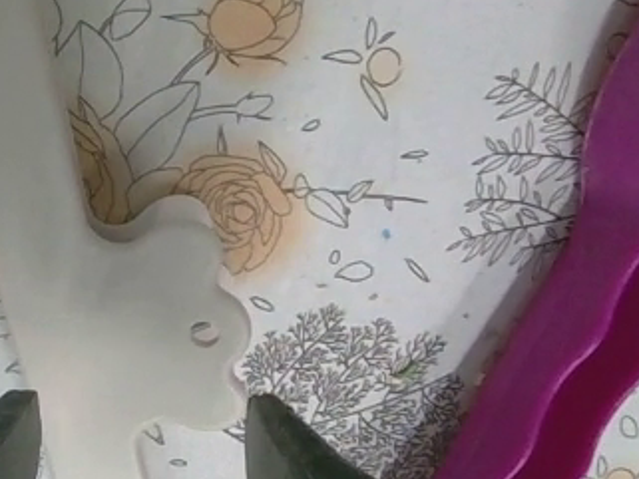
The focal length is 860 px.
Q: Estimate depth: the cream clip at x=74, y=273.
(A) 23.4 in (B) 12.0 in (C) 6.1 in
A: (C) 6.1 in
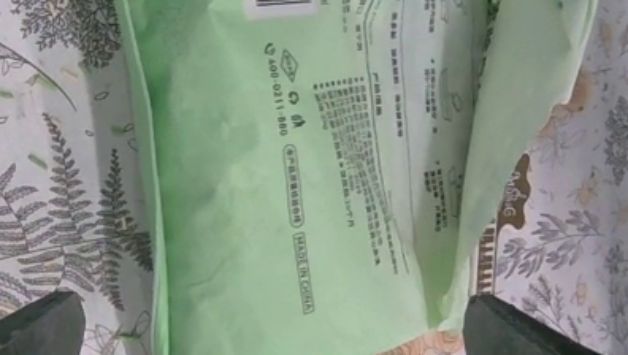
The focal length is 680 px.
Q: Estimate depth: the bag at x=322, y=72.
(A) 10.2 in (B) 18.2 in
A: (A) 10.2 in
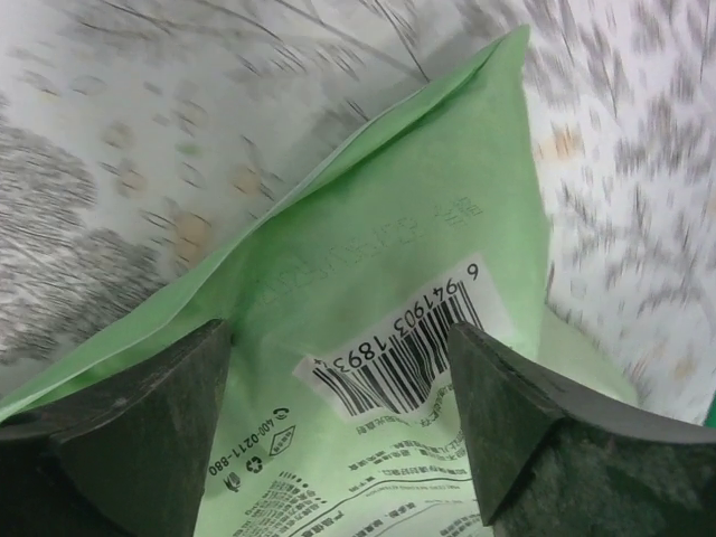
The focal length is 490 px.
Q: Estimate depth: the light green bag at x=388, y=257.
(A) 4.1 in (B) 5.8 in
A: (B) 5.8 in
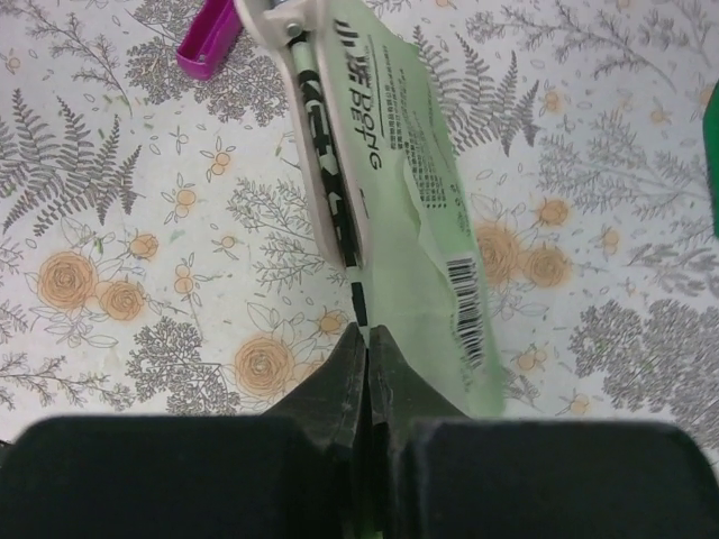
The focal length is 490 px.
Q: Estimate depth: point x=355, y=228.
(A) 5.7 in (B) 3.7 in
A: (A) 5.7 in
